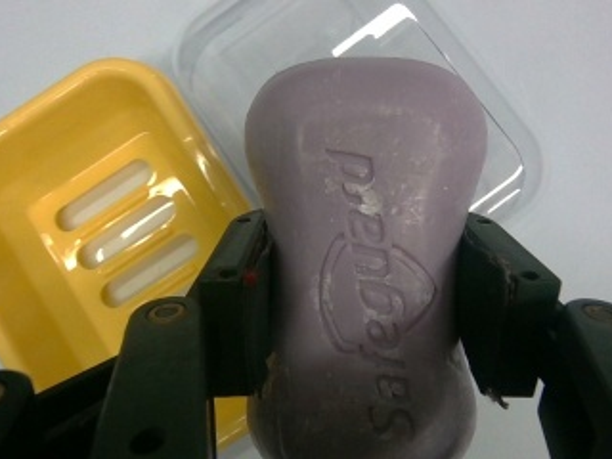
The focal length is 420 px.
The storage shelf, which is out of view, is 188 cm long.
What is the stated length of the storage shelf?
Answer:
188 cm
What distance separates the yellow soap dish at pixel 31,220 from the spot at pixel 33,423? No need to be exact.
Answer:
0.13 m
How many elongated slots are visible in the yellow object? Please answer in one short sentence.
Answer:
Three elongated slots are visible.
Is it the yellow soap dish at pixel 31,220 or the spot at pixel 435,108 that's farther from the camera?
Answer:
The yellow soap dish at pixel 31,220
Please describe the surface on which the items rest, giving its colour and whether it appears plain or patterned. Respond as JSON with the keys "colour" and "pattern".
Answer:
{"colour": "white", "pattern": "plain"}
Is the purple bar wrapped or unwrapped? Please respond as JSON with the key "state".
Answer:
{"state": "unwrapped"}
